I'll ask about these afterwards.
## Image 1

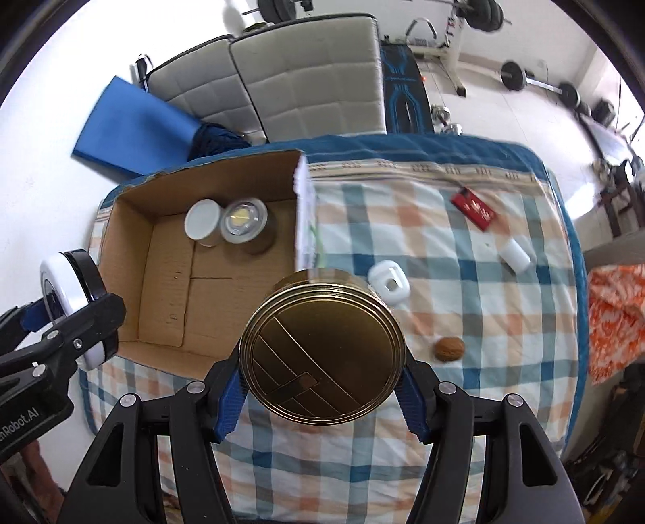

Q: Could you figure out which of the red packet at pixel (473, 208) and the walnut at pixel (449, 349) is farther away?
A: red packet
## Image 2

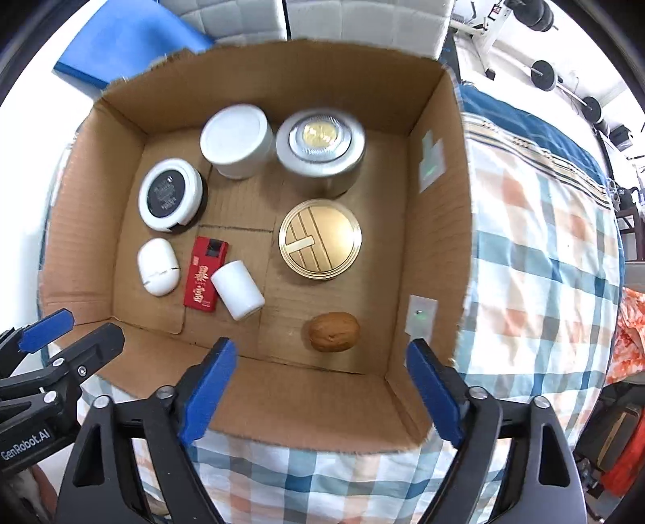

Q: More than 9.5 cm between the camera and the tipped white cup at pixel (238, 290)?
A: yes
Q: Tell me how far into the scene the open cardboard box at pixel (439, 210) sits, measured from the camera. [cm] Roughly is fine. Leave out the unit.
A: 15
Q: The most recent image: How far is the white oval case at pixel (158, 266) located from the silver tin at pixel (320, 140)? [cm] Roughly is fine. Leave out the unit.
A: 18
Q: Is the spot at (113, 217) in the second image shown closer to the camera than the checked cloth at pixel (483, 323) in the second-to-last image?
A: yes
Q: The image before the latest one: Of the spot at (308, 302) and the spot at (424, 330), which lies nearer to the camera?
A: spot at (308, 302)
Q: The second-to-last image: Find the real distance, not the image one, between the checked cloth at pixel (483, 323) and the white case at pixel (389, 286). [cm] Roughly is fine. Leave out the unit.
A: 14
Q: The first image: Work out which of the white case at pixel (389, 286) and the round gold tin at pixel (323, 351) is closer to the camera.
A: round gold tin
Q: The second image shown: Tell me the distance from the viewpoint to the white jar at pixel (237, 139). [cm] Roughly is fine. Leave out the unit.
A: 19
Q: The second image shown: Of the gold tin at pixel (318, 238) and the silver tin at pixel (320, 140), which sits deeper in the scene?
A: gold tin
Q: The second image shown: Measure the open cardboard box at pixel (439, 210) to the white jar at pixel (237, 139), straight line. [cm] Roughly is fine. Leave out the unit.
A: 17
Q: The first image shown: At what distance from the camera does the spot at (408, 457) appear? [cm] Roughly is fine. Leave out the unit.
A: 25
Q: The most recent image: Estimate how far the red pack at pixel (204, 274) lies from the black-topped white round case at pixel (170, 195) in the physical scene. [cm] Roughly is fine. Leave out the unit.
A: 8
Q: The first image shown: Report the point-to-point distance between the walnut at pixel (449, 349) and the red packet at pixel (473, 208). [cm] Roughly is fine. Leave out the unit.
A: 20
